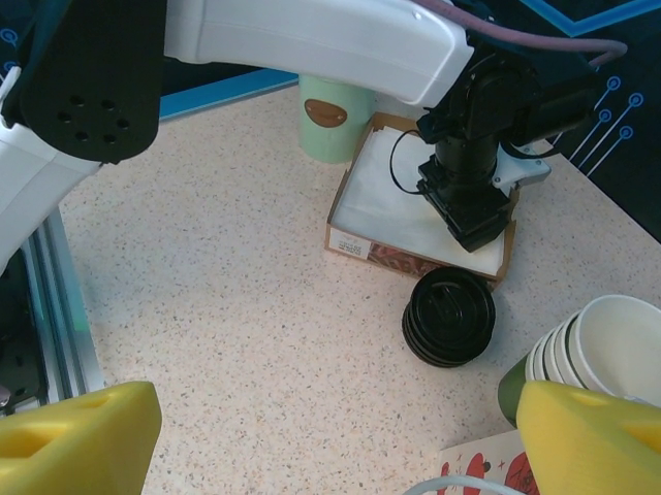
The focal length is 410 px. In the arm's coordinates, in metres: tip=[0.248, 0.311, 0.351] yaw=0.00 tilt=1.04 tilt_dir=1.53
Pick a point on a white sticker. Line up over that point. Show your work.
White sticker: pixel (353, 248)
Spot straight below the gripper: (309, 485)
Error right in the picture ≈ 0.045 m
Error up in the picture ≈ 0.245 m
Picture right, in the arm's axes = (cos(yaw), sin(yaw)) = (cos(0.00), sin(0.00)) = (1.000, 0.000)
Picture up, in the arm's axes = (-sin(yaw), cos(yaw)) = (0.000, 1.000)
Move = error right * picture right + error up * picture up = 0.045 * (1.000, 0.000) + 0.245 * (0.000, 1.000) = (0.045, 0.245) m
New position = tip + move = (0.248, 0.311) + (0.045, 0.245) = (0.293, 0.556) m
Length of the move = sqrt(0.045^2 + 0.245^2) = 0.249 m
Lined up already (within 0.02 m)? 0.249 >= 0.02, so no
